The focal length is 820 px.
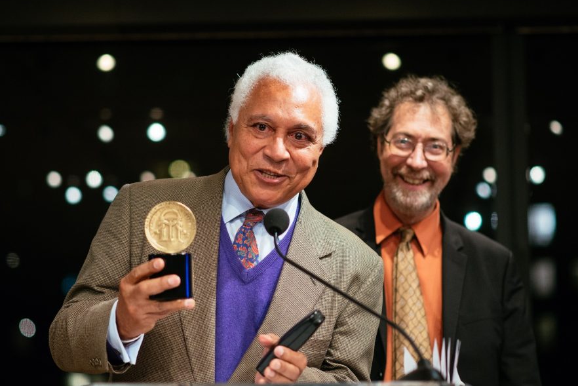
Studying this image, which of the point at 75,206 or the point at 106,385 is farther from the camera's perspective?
the point at 75,206

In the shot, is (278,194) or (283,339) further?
(278,194)

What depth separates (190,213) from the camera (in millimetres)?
1800

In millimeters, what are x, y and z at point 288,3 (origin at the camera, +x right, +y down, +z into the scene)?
(-5, -986, 4289)

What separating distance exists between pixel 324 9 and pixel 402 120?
1.15 m

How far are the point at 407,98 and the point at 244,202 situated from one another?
132 centimetres

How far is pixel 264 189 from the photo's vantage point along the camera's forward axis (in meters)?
2.29

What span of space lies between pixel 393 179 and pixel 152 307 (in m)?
1.76

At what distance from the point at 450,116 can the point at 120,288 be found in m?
1.99

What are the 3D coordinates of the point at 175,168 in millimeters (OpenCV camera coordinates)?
(-602, -132, 4350)

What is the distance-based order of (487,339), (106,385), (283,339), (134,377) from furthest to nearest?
(487,339)
(134,377)
(283,339)
(106,385)

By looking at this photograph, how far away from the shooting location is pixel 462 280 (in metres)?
3.22

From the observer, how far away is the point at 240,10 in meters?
4.27

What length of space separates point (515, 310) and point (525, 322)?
0.06 metres

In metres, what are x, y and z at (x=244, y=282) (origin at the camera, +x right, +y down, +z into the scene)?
(-0.12, 0.24, 2.22)

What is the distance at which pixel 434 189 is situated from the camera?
10.9 ft

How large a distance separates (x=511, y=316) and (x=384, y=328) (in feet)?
1.89

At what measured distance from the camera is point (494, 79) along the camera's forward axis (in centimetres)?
434

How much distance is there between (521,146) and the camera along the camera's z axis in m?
4.29

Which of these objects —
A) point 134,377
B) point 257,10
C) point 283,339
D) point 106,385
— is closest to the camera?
point 106,385

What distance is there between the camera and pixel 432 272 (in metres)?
3.25

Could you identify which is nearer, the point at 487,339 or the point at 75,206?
the point at 487,339

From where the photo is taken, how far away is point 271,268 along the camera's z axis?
7.40ft
